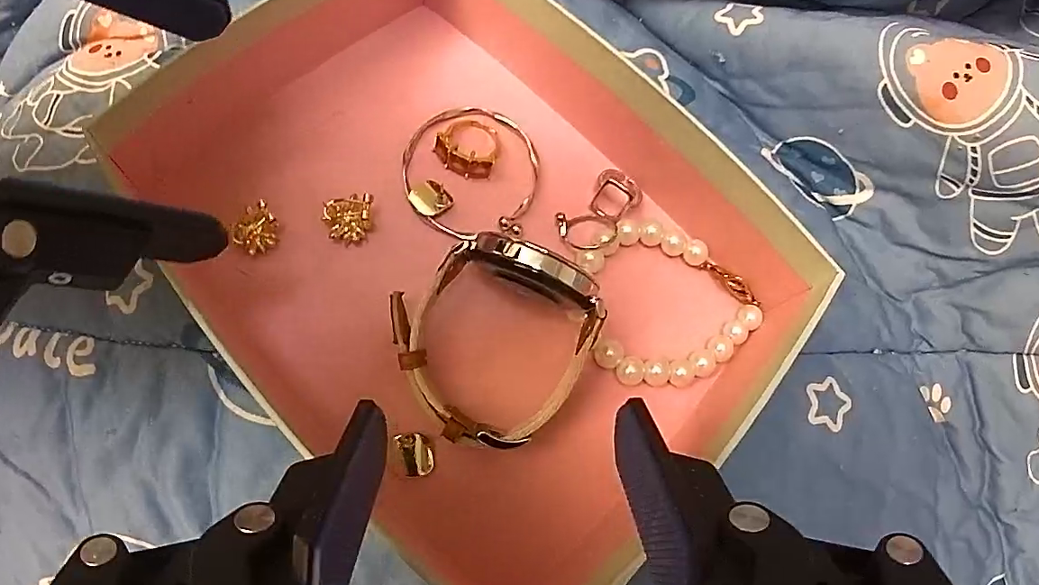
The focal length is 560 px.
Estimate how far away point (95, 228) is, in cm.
8.8
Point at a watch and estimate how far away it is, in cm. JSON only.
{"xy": [506, 257], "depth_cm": 15.4}
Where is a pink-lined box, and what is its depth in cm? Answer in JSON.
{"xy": [296, 110], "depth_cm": 20.1}
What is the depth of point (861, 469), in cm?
17.7
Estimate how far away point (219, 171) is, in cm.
18.7
